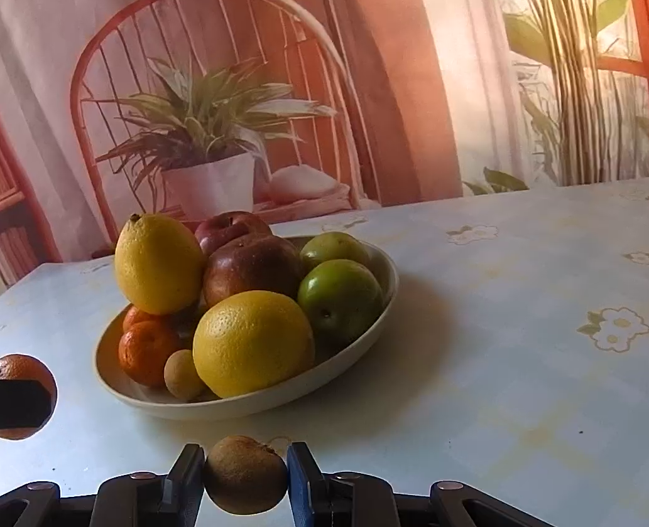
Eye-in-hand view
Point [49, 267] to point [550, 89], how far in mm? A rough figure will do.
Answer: 717
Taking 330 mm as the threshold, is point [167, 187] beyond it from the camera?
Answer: yep
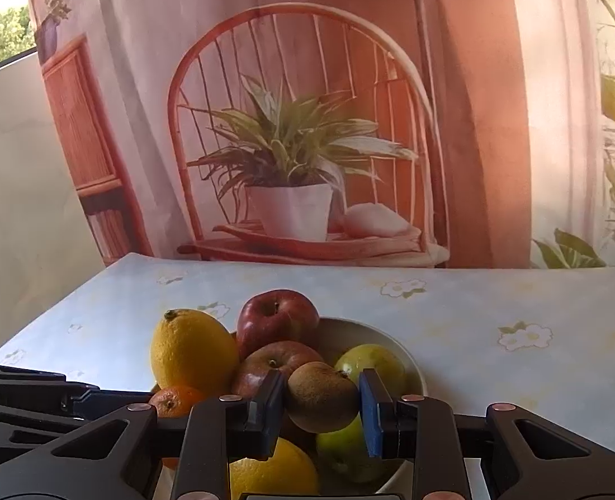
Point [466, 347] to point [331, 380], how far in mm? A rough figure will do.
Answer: 204
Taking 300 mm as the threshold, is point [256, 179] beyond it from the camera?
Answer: yep
